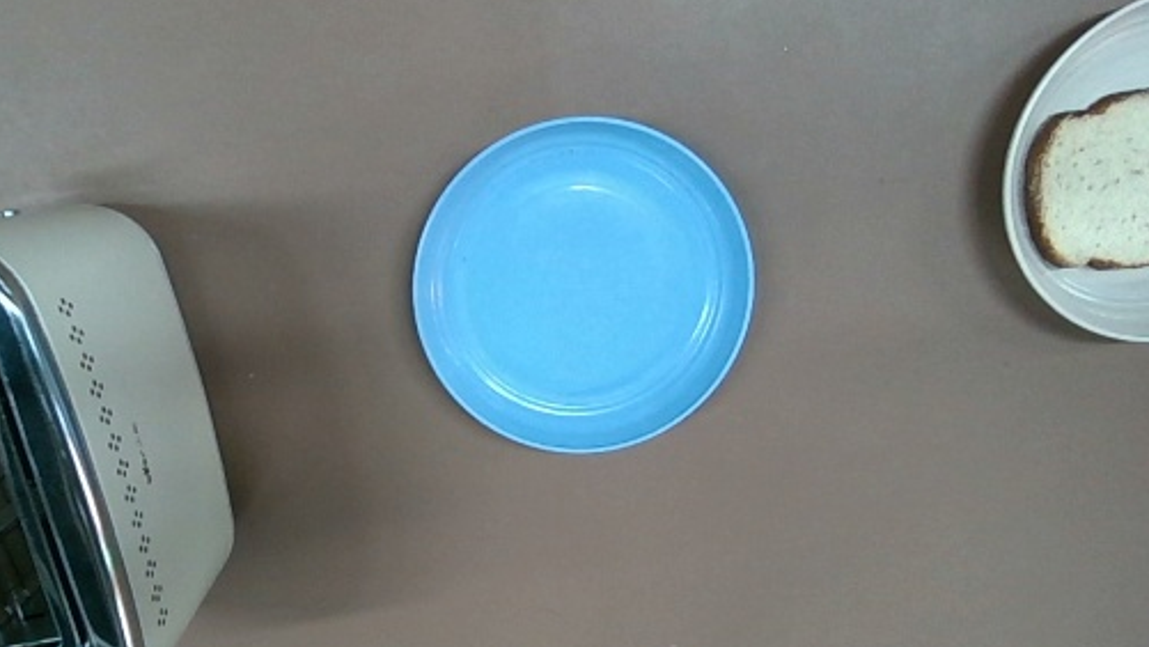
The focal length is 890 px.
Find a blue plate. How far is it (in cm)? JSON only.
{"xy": [583, 269], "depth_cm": 53.5}
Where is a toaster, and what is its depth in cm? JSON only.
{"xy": [12, 345], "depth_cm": 37.1}
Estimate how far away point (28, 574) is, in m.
0.427
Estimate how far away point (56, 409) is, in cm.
38.1
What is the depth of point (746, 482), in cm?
57.3
